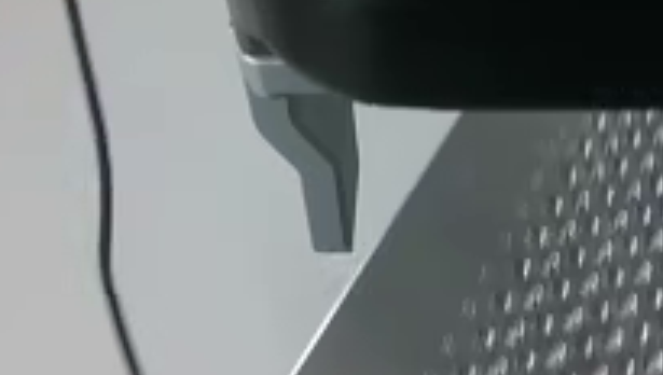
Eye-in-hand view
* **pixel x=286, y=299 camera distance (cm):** 43.4
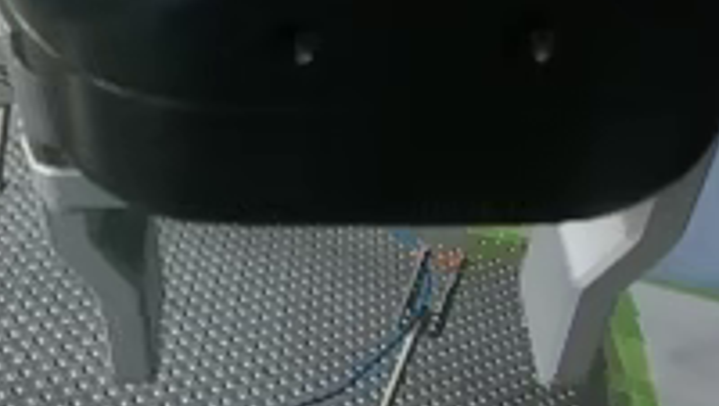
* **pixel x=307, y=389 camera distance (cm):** 80.6
